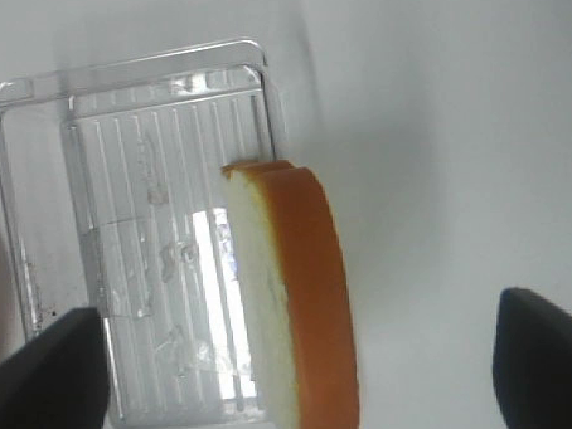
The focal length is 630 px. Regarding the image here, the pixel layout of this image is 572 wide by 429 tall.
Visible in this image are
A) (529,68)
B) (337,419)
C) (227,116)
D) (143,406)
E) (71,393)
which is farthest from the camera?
(143,406)

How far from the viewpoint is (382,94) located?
310mm

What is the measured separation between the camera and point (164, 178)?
0.332m

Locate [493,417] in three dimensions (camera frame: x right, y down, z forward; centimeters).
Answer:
(10.2, 10.0, 31.8)

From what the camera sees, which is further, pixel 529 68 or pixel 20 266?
pixel 20 266

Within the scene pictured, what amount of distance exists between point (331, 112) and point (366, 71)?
2.6 centimetres

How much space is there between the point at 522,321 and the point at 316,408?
10.2cm

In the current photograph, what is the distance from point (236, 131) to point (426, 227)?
108mm

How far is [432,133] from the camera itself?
308mm

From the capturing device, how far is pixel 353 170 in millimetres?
316

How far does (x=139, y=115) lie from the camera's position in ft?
1.085

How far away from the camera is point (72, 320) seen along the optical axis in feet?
0.361

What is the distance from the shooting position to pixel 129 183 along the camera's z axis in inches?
13.22

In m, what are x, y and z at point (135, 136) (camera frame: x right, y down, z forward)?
(-0.080, -0.041, 0.332)

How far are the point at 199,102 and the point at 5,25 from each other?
11.5 cm

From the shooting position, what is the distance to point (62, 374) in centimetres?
10.1

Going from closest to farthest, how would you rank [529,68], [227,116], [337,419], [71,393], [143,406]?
[71,393], [337,419], [529,68], [227,116], [143,406]

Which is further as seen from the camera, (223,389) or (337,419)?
(223,389)

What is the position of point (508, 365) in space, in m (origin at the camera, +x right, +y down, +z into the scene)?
(0.040, 0.027, 0.115)

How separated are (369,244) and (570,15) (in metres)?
0.144

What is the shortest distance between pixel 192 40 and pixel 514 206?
0.597ft

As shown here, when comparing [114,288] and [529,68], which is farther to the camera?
[114,288]

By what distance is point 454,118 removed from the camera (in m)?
0.306
